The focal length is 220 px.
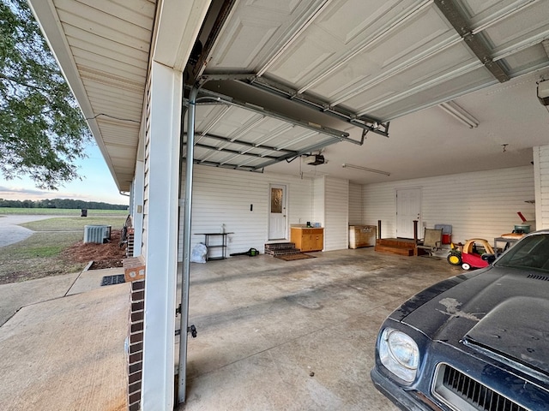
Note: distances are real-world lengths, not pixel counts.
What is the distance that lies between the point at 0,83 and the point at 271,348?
22.1 ft

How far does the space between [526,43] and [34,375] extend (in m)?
4.37

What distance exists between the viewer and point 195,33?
1.12 meters

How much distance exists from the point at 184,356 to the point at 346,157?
16.9ft

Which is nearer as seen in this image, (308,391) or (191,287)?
(308,391)

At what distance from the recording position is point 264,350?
211 centimetres

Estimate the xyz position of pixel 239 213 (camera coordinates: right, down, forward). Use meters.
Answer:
(-1.11, 0.26, 6.91)

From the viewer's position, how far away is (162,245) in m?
1.37

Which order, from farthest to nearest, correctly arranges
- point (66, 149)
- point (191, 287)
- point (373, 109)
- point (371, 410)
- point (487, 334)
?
1. point (66, 149)
2. point (191, 287)
3. point (373, 109)
4. point (371, 410)
5. point (487, 334)

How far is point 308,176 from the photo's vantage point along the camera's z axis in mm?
8211

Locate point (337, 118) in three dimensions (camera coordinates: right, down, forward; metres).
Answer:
(0.72, -1.00, 2.47)

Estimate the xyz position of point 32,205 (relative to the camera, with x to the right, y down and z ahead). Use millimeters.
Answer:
(-25047, -44, 22250)

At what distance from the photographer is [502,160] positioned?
549 cm

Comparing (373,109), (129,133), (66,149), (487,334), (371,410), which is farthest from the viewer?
(66,149)

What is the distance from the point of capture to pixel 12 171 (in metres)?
5.54

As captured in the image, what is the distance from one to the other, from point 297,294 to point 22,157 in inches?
287

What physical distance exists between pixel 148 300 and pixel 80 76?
1.93 meters

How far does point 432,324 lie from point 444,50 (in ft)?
5.94

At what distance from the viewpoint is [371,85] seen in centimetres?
188

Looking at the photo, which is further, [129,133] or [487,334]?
[129,133]

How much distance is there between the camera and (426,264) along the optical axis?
6.12 m

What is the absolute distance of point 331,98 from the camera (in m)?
2.14
